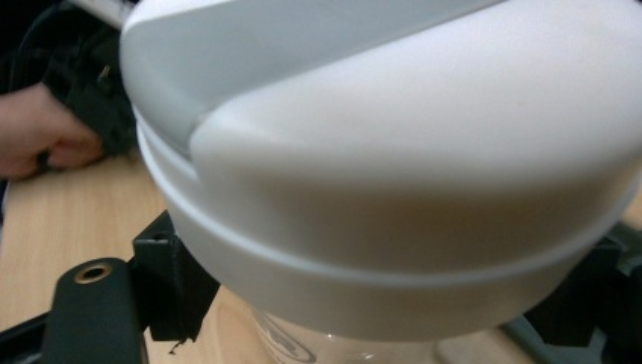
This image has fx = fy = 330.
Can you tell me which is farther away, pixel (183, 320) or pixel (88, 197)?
pixel (88, 197)
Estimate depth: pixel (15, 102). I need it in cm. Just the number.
25.7
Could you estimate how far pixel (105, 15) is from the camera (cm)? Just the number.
23.2
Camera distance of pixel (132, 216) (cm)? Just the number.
26.6
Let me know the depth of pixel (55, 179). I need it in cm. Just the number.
30.5
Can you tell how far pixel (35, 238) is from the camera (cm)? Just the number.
25.4
